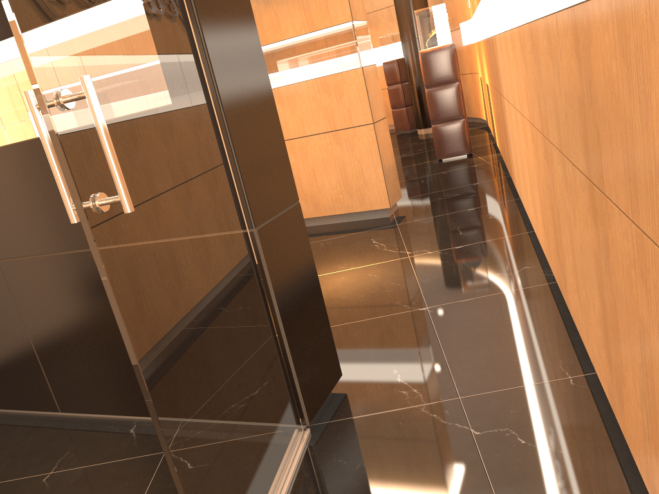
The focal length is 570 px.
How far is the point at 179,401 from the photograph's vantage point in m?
1.55

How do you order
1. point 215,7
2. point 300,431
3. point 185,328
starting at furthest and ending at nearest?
point 300,431 > point 215,7 > point 185,328

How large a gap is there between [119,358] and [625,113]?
2.36 metres

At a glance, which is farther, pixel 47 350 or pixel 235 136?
pixel 47 350

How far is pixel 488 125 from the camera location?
1029cm

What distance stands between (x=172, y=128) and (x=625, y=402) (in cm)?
162

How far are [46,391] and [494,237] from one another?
319 centimetres

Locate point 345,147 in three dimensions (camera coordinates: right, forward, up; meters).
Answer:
(0.16, 5.52, 0.96)

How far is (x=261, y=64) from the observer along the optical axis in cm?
232

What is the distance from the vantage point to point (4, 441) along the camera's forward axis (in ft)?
9.86

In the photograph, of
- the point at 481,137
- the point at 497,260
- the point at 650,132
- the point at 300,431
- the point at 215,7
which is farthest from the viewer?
the point at 481,137

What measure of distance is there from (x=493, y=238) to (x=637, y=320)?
2954mm

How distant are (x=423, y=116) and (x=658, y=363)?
10202mm

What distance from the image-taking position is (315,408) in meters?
2.48

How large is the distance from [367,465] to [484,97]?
8.12 meters

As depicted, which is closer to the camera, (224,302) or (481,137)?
(224,302)

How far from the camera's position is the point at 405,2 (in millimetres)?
10461

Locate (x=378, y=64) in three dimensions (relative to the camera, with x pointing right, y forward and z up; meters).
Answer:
(1.10, 12.96, 4.14)

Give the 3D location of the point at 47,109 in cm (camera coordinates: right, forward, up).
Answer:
(-61, 123, 30)

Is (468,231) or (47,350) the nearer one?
(47,350)

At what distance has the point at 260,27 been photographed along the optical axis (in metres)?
5.43

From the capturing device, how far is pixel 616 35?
1.23 metres

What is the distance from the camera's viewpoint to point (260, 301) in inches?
86.1
